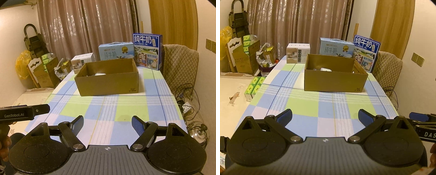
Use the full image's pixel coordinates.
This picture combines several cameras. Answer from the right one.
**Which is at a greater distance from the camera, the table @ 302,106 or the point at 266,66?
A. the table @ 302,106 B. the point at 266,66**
B. the point at 266,66

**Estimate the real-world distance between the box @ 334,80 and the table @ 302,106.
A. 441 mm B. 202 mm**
B. 202 mm

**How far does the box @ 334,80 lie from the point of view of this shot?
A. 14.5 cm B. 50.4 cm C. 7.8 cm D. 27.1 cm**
B. 50.4 cm

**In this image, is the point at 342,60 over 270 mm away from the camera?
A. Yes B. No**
A. Yes

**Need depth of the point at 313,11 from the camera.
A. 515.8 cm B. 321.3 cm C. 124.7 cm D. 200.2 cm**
C. 124.7 cm

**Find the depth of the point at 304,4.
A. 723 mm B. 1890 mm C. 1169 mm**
C. 1169 mm

